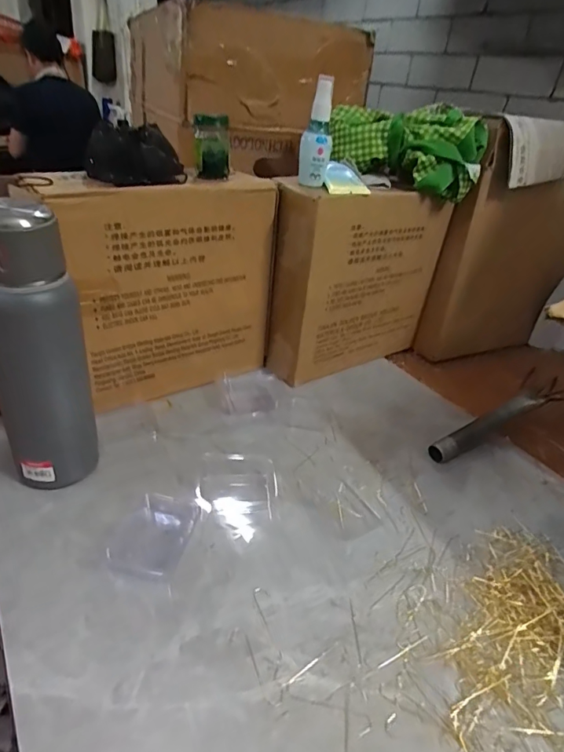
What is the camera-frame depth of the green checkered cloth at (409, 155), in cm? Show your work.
Edge pixels: (330, 117), (481, 167)
Physical size across the line of sight ~ 22.3 cm
Apparent size = sqrt((481 - 330)**2 + (167 - 117)**2) = 159 px
Focal length ~ 460 px
Distance = focal length * physical size / apparent size = 460 * 22.3 / 159 = 64.5 cm
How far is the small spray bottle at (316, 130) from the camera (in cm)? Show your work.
Edge pixels: (326, 74), (310, 187)
Physical size across the line of sight ~ 14.0 cm
Apparent size = sqrt((326 - 310)**2 + (187 - 74)**2) = 114 px
Distance = focal length * physical size / apparent size = 460 * 14.0 / 114 = 56.5 cm
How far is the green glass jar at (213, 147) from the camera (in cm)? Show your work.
Edge pixels: (210, 115), (213, 180)
Physical size across the line of sight ~ 7.7 cm
Apparent size = sqrt((213 - 210)**2 + (180 - 115)**2) = 65 px
Distance = focal length * physical size / apparent size = 460 * 7.7 / 65 = 54.5 cm
